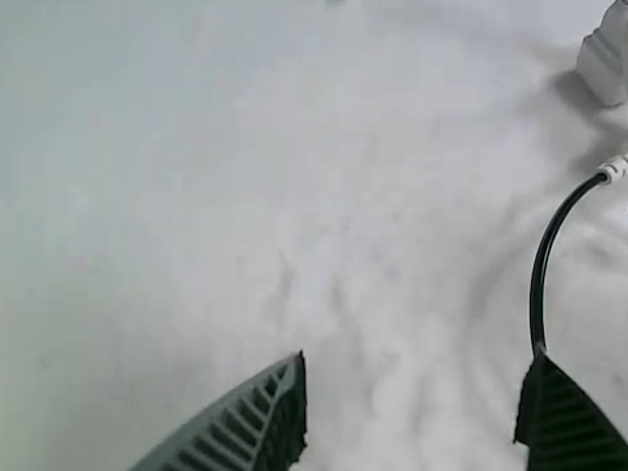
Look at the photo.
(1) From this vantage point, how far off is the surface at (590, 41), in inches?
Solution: The depth is 10.2 inches.
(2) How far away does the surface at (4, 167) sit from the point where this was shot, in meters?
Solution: The surface at (4, 167) sits about 0.294 meters away.
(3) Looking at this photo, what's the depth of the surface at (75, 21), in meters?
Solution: The depth is 0.355 meters.
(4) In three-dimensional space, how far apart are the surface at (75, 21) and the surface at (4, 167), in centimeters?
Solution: Roughly 11.0 centimeters.
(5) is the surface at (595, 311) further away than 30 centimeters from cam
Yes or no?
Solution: No
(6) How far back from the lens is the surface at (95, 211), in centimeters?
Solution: I'd estimate 27.0 centimeters.
